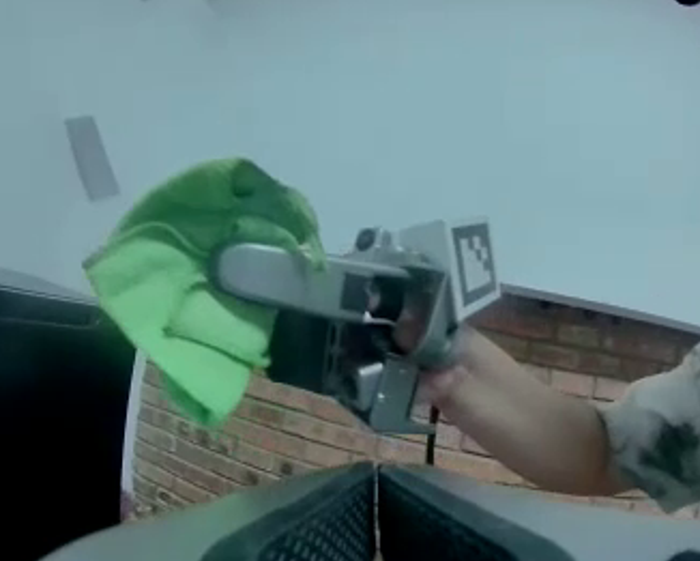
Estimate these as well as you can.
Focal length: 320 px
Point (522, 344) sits 26.6 inches from the camera.
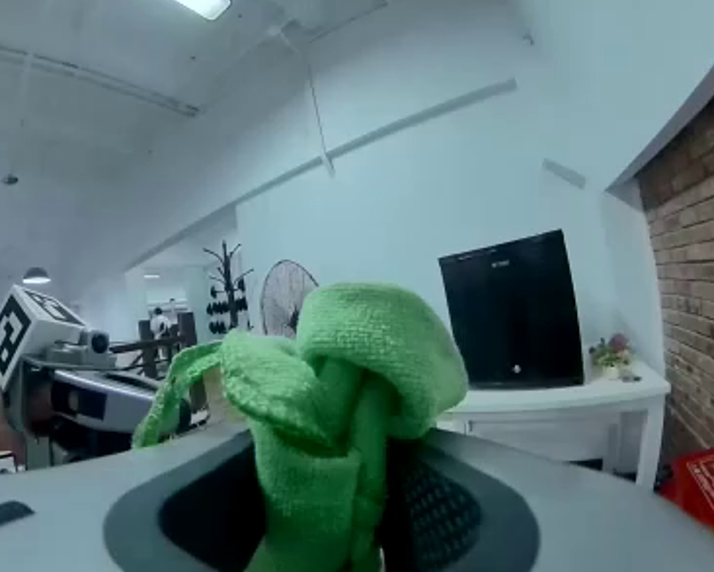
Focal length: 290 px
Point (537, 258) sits 33.6 inches from the camera.
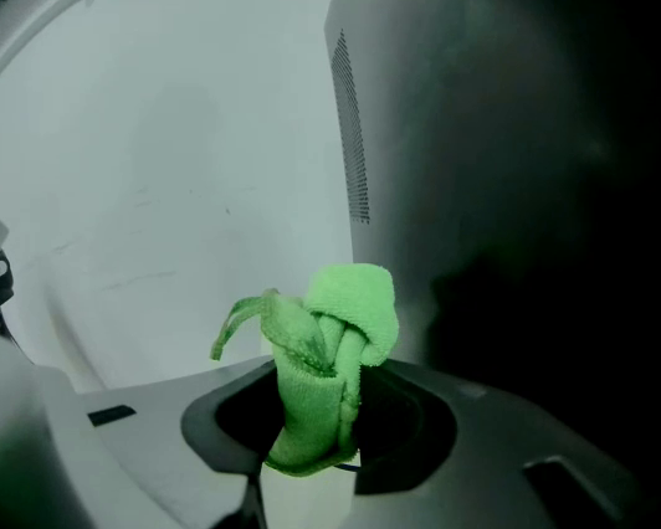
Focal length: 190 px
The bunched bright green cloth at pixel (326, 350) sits 2.9 inches from the camera.
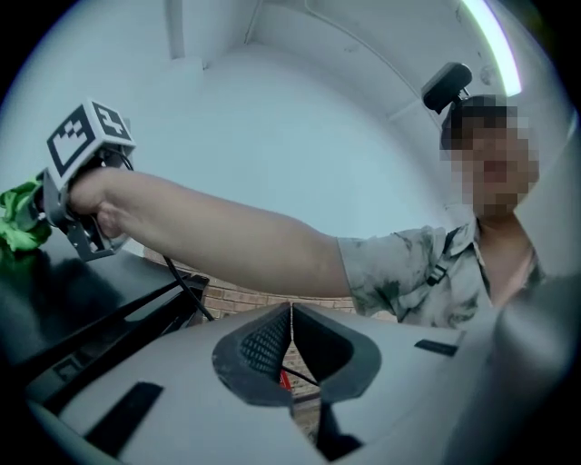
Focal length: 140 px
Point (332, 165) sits 29.9 inches from the camera.
